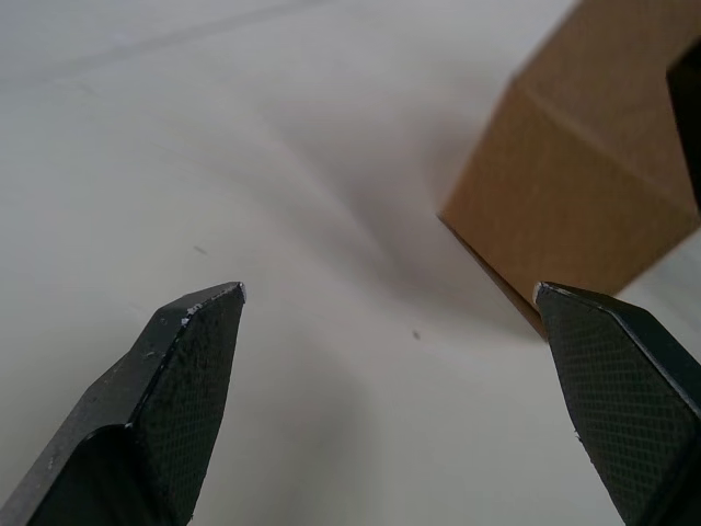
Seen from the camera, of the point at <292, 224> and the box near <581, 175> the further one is the point at <292, 224>.
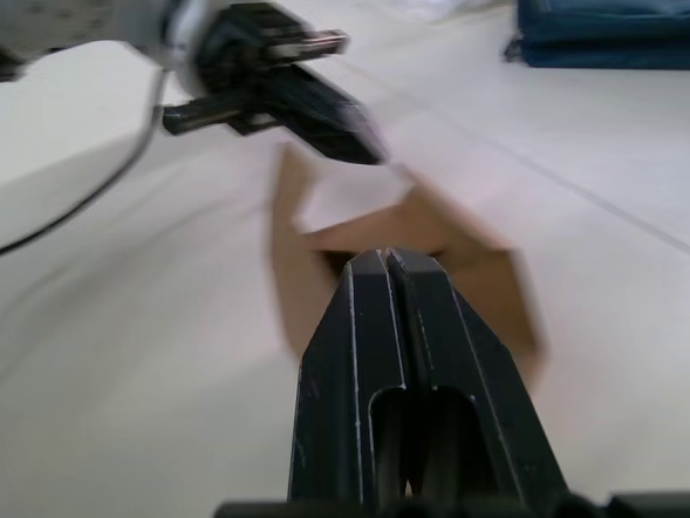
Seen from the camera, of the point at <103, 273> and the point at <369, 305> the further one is the point at <103, 273>.
